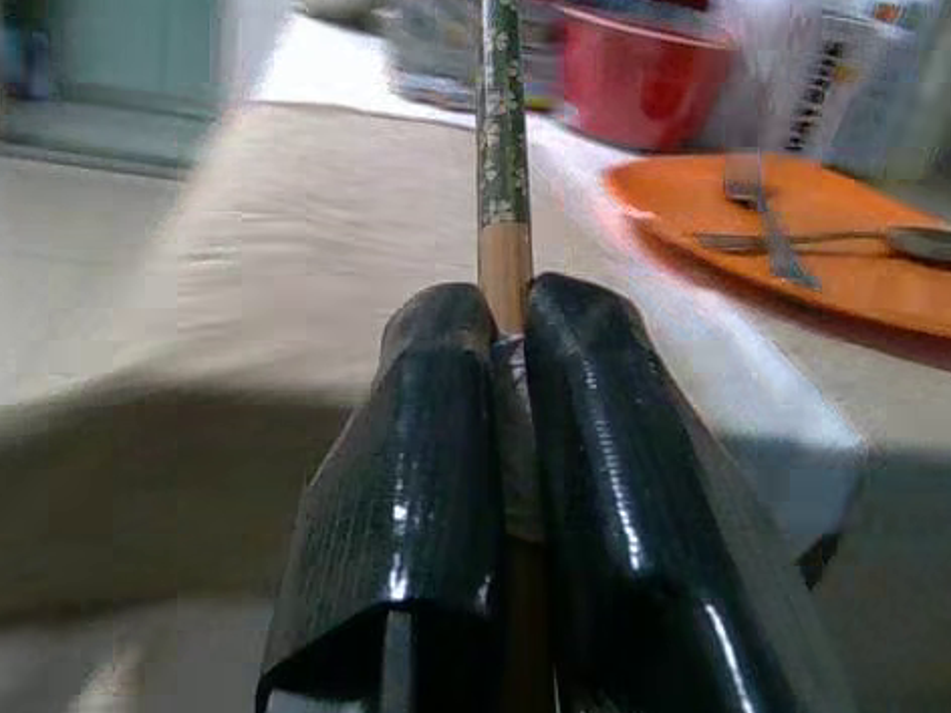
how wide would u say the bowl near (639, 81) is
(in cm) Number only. 10.7
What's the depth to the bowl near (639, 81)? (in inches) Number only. 21.7
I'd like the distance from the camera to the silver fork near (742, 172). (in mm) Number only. 499
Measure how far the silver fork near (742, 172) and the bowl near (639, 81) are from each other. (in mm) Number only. 98
